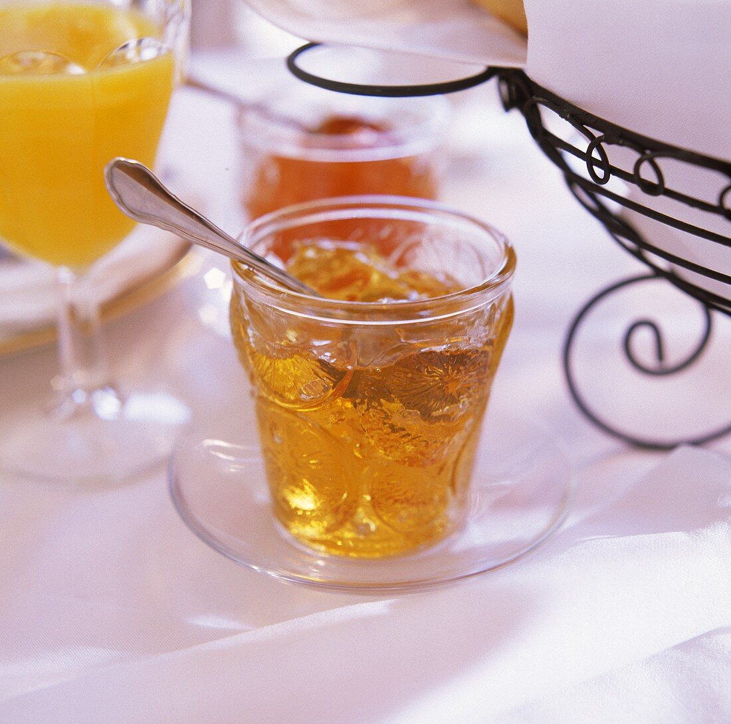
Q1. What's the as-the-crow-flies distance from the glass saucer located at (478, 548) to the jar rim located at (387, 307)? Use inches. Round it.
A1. Approx. 3 in.

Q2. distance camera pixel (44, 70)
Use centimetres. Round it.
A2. Approx. 41 cm.

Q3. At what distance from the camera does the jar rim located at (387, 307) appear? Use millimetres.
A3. Approx. 359 mm.

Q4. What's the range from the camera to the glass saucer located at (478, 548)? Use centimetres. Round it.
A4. Approx. 39 cm.

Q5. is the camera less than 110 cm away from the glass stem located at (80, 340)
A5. Yes.

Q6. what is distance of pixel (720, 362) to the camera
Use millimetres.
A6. Approx. 501 mm.

